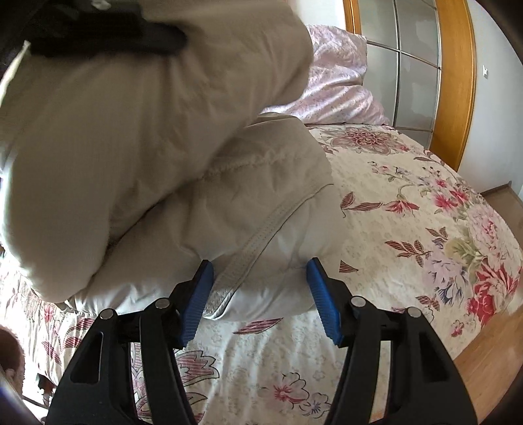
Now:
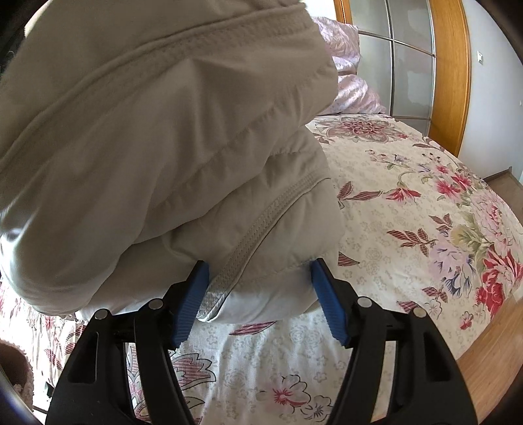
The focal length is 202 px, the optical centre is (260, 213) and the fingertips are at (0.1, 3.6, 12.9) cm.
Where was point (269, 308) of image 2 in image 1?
[272, 307]
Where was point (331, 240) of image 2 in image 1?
[333, 243]
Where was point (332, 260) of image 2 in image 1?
[334, 267]
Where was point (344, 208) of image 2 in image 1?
[345, 218]
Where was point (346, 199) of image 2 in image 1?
[348, 209]
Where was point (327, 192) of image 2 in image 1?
[330, 197]
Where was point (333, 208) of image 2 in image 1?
[335, 213]
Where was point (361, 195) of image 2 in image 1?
[362, 206]
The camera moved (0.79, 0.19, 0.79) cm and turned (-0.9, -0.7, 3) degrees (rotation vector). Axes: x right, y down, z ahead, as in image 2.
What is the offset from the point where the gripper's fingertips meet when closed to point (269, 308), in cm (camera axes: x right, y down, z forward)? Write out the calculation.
Same point in image 1: (272, 307)
Lens distortion: too large to triangulate
Estimated depth: about 11.1 cm
Right of the camera: about 0.5 cm
Down from the camera: about 5.7 cm
Offset = (right, down, depth) - fingertips = (0.5, 5.7, 11.1) - (0.1, 3.6, 12.9) = (0.4, 2.1, -1.8) cm
If I closed now, would that point be between the fingertips? maybe
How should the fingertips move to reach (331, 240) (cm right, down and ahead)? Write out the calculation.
Same point in image 1: (333, 243)
Lens distortion: small
Without the rotation = (333, 243) rotated by (0.9, 0.7, -3) degrees = (337, 236)
Disparity in x = 337 - 331 = 6 px, too small to triangulate
Estimated depth: about 11.8 cm
Right of the camera: about 4.4 cm
Down from the camera: about 1.7 cm
Offset = (right, down, depth) - fingertips = (4.4, 1.7, 11.8) - (0.1, 3.6, 12.9) = (4.3, -1.9, -1.1) cm
If I closed now, would that point be between the fingertips? no
